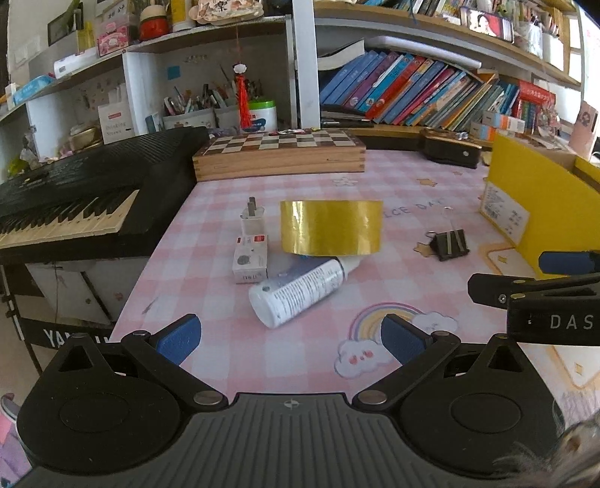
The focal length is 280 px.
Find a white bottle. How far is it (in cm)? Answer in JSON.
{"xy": [297, 291], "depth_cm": 19.7}
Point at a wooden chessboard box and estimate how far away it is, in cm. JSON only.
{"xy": [279, 154], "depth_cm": 43.2}
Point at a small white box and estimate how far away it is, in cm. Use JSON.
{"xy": [250, 259], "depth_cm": 25.0}
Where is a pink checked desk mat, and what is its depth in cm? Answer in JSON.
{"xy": [233, 195], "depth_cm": 39.9}
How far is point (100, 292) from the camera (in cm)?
89.0
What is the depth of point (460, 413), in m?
0.047
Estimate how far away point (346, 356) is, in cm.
18.1
